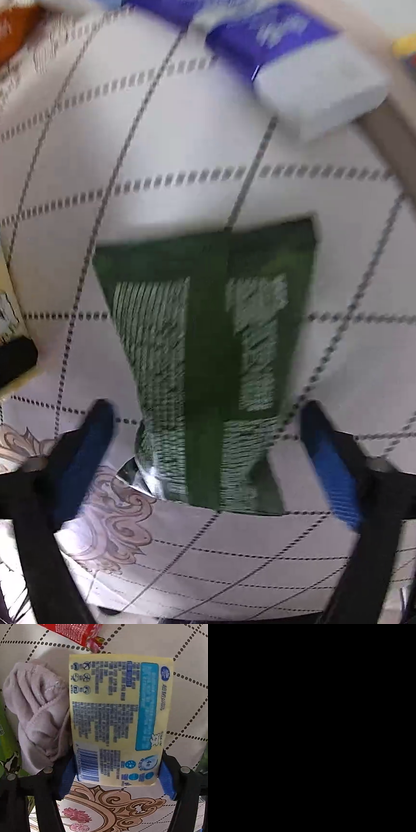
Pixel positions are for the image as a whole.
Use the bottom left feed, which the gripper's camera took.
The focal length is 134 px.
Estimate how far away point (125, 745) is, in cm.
8.4
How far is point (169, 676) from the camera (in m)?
0.072
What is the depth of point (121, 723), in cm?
8.0
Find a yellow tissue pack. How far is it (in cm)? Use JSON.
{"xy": [114, 712], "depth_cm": 7.9}
